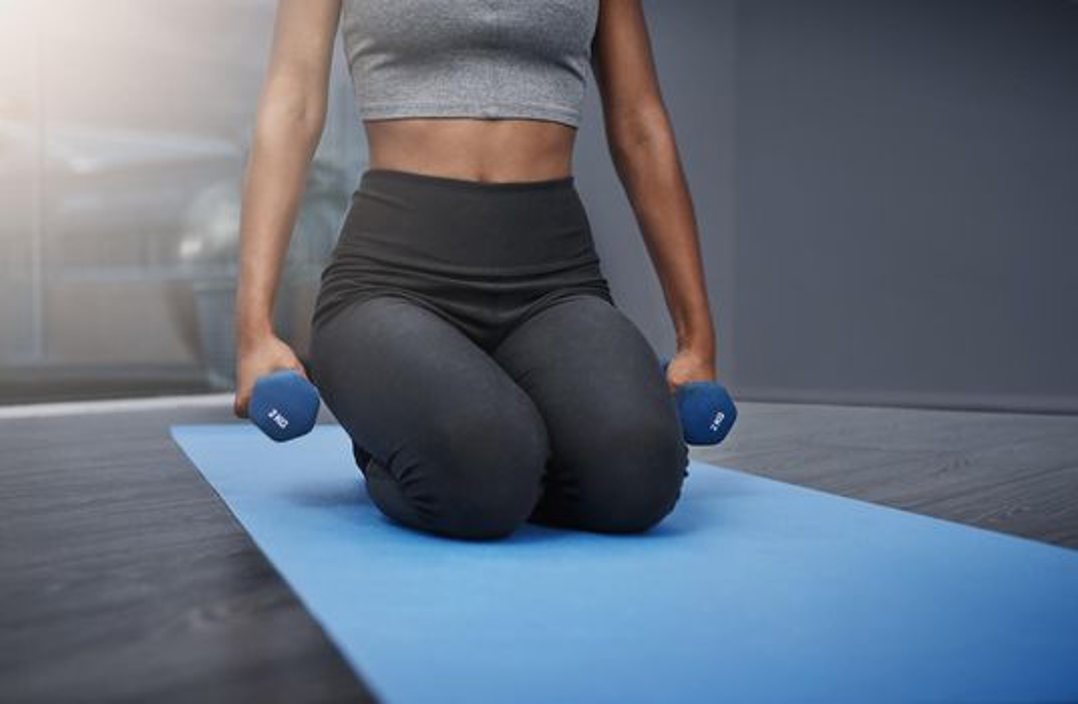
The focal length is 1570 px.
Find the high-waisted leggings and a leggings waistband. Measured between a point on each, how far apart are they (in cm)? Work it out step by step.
High-waisted leggings: pixel (491, 363), depth ≈ 171.2 cm
Leggings waistband: pixel (465, 222), depth ≈ 177.4 cm
Gap in the image plane ≈ 16.2 cm
Depth gap = 177.4 - 171.2 = 6.2 cm
Total distance = sqrt(gap in the image plane^2 + depth gap^2) = sqrt(16.2^2 + 6.2^2) = 17.3 cm
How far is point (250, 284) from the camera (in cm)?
174.7
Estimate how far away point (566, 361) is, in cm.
173.9
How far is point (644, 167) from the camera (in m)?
1.938
